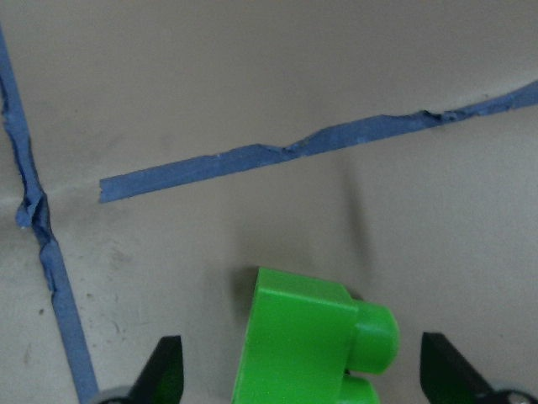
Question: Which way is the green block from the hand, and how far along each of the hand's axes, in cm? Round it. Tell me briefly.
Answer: You'd move 0 cm to the right, 1 cm up and 2 cm back.

